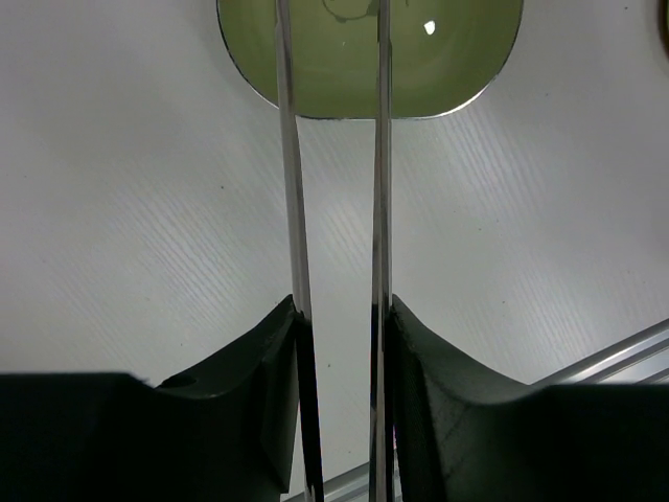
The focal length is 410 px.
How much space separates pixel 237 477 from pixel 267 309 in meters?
0.214

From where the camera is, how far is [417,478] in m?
0.086

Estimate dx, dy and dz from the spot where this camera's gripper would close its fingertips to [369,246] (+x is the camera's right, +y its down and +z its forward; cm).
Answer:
(1.9, -2.3, 12.0)

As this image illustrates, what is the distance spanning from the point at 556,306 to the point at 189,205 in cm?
26.7

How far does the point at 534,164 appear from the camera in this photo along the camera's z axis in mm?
258

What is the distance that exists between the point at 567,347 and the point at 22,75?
39.9 centimetres

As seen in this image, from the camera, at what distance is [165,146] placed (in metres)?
0.236

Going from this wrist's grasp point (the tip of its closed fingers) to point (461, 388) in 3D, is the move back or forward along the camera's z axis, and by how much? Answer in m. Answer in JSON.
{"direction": "back", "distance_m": 0.082}

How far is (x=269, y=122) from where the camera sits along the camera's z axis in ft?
0.772

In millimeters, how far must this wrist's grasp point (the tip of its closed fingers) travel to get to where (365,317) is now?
144

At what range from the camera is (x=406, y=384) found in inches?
3.88

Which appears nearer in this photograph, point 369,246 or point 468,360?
point 468,360

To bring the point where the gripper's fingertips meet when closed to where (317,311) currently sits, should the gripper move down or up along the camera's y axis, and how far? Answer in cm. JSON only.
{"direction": "down", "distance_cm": 2.2}

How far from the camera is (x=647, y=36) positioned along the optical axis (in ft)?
0.768

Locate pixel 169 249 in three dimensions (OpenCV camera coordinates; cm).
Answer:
(-10.8, -0.1, 25.9)

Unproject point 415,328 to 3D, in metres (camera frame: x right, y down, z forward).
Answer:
(0.020, 0.020, 0.108)

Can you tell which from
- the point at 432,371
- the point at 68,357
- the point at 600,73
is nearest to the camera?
the point at 432,371

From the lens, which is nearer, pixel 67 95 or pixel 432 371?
pixel 432 371

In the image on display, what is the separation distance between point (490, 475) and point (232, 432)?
0.037 meters

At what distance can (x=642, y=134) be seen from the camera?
0.840 feet

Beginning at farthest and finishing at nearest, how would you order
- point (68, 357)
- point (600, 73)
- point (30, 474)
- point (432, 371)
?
1. point (68, 357)
2. point (600, 73)
3. point (432, 371)
4. point (30, 474)

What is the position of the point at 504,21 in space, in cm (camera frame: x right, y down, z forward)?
(8.2, -11.5, 20.2)

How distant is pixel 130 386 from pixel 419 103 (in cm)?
21.0

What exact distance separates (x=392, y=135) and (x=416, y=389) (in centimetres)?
18.7

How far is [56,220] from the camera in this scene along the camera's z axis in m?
0.246

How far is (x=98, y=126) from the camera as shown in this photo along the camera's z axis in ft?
0.750

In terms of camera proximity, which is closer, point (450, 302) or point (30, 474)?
point (30, 474)
